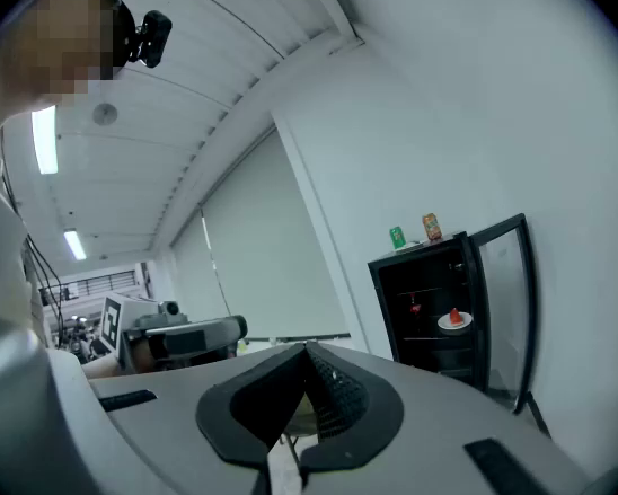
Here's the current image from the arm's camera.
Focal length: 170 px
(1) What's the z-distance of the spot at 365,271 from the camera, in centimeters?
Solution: Looks like 104.7 cm.
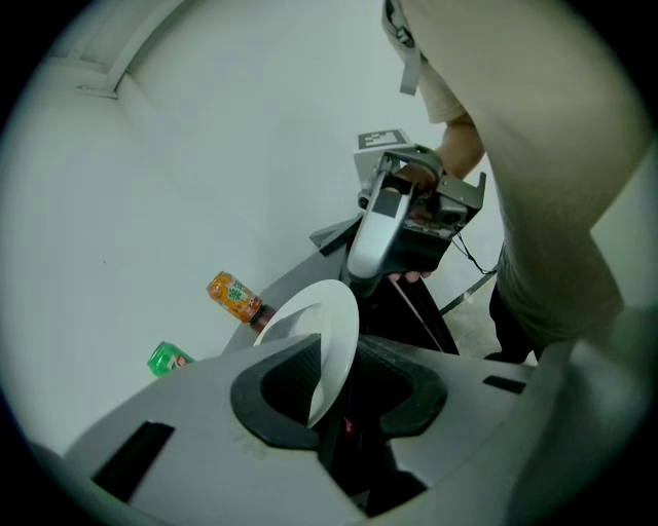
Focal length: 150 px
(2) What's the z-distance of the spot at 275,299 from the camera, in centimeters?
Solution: Looks like 30.8 cm.
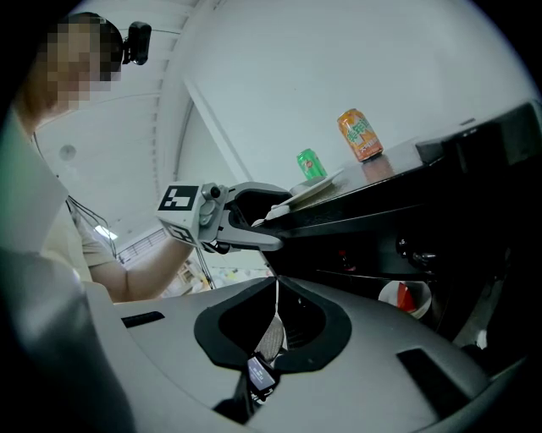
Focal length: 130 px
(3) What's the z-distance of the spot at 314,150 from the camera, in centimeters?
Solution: Looks like 47.5 cm.
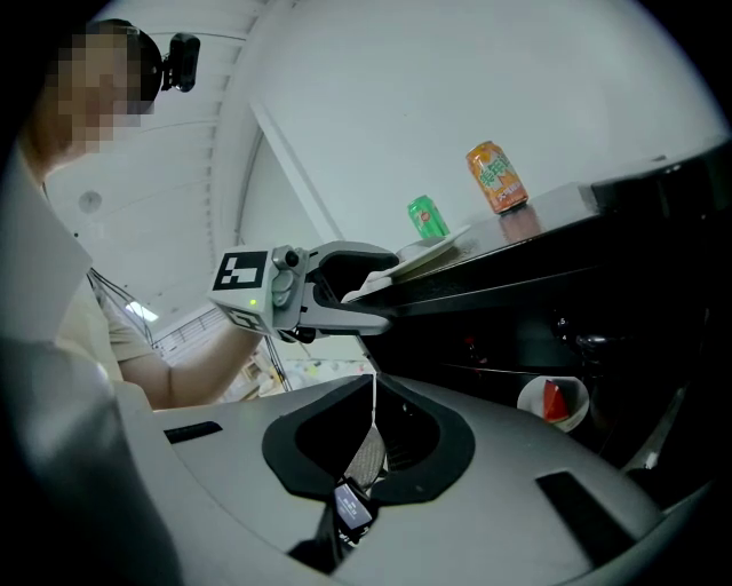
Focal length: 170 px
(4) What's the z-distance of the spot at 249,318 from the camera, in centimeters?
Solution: Looks like 14.9 cm.
